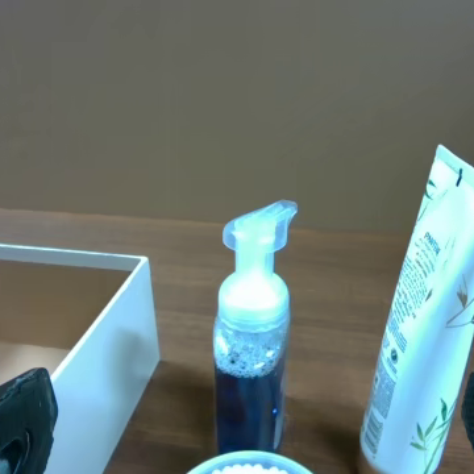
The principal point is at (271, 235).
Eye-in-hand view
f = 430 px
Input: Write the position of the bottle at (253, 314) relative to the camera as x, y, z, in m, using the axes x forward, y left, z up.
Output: (0.241, 0.010, -0.044)
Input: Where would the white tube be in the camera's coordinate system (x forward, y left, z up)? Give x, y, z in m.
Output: (0.214, -0.082, -0.038)
